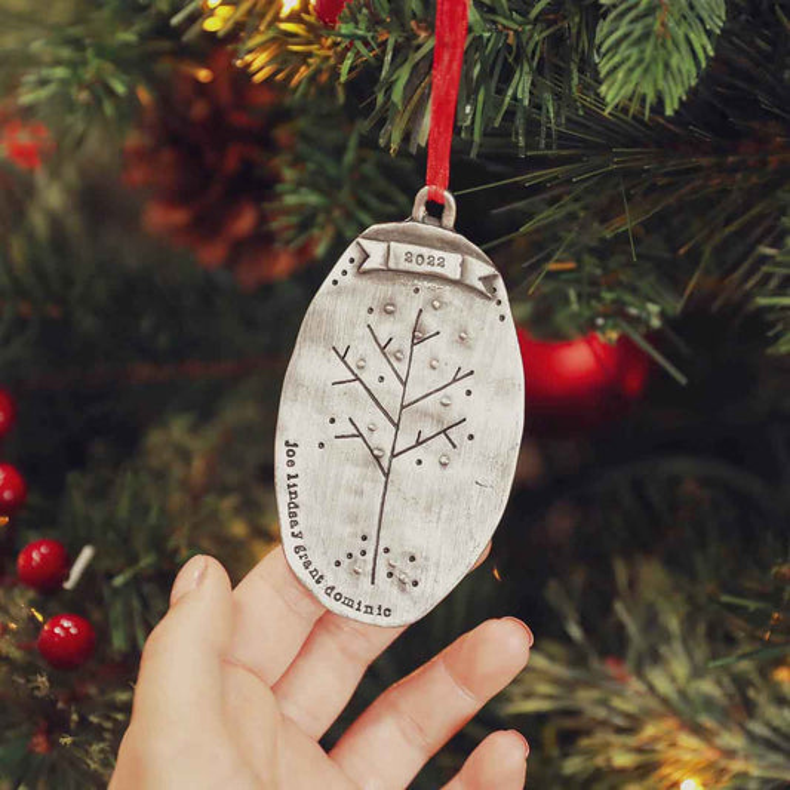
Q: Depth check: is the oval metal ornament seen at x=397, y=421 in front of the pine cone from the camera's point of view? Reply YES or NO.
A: YES
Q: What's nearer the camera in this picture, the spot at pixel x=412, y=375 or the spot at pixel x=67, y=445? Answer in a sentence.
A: I'd say the spot at pixel x=412, y=375.
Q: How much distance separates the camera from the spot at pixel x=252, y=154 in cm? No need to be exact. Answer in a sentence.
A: Its depth is about 43 centimeters.
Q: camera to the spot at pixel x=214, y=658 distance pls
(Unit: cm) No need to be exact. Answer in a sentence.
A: It's 35 centimeters away.
